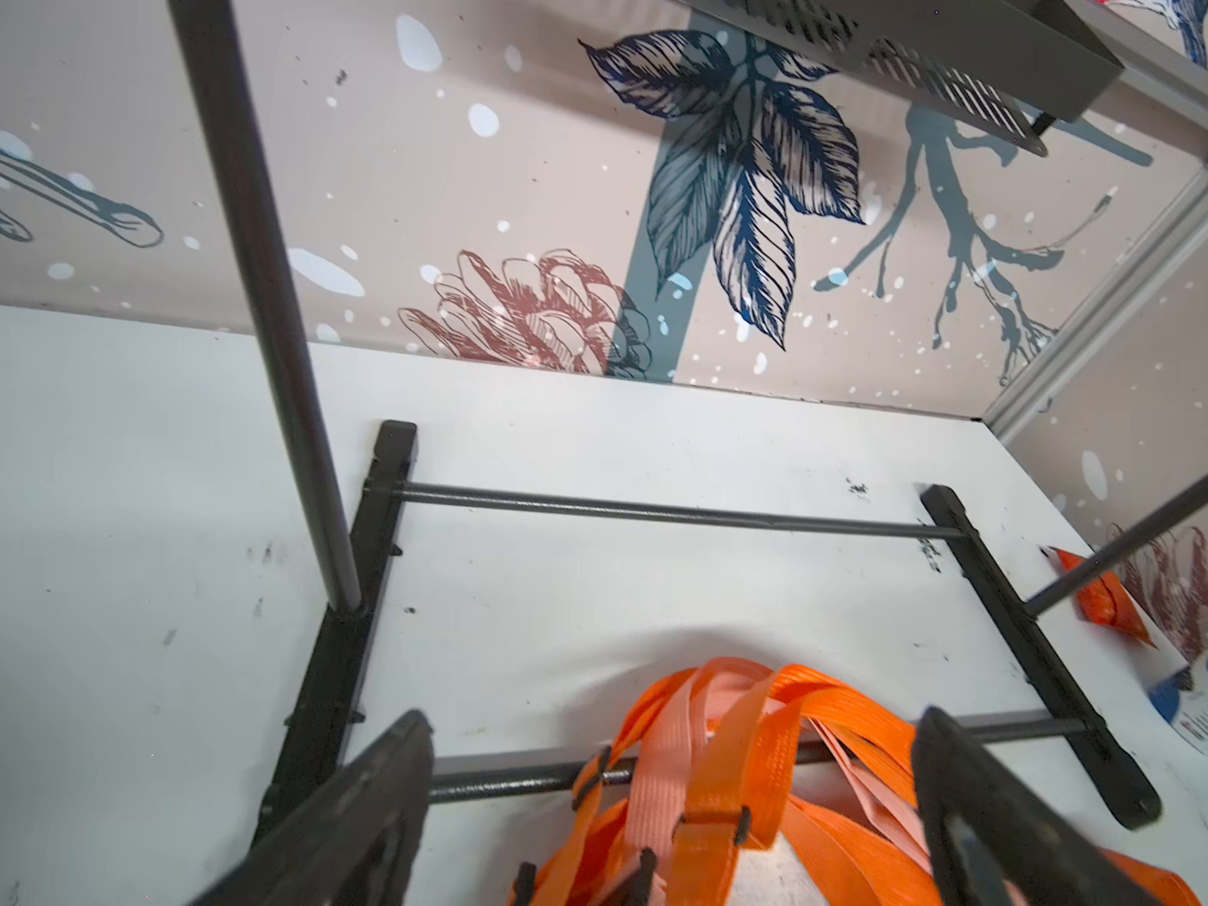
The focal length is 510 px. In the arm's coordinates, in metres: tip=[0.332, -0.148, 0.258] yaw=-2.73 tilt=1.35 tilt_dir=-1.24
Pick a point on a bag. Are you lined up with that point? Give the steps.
Bag: at (709, 803)
Where the gripper would land if it went straight down: below the image
Gap right in the image ≈ 0.062 m
Gap up in the image ≈ 0.031 m
Image right, in the arm's axes = (cos(yaw), sin(yaw)) = (cos(-2.73), sin(-2.73)) = (-0.916, -0.400)
Image up, in the arm's axes = (-sin(yaw), cos(yaw)) = (0.400, -0.916)
Move = gap right × image right + gap up × image up = 0.062 × (-0.916, -0.400) + 0.031 × (0.400, -0.916) = (-0.044, -0.053) m
New position = tip + move = (0.332, -0.148) + (-0.044, -0.053) = (0.288, -0.201) m
Length of the move = √((-0.044)² + (-0.053)²) = 0.069 m
Lined up (within 0.02 m)? 0.069 ≥ 0.02, so no
